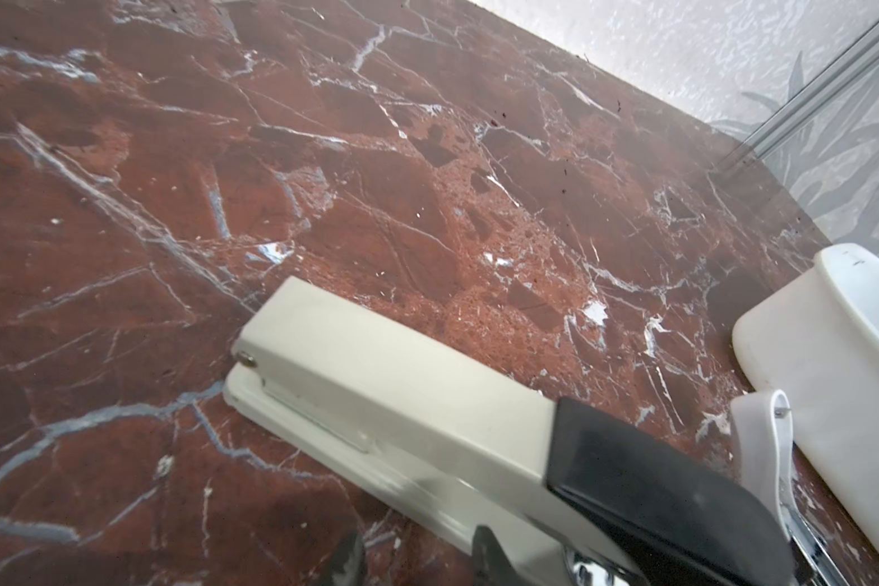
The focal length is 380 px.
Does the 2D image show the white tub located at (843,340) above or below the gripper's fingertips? Above.
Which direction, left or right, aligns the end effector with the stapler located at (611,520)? Right.
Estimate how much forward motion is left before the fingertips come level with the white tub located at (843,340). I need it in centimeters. 11.1 cm.
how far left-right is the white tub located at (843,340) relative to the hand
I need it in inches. Right by 8.9 in.
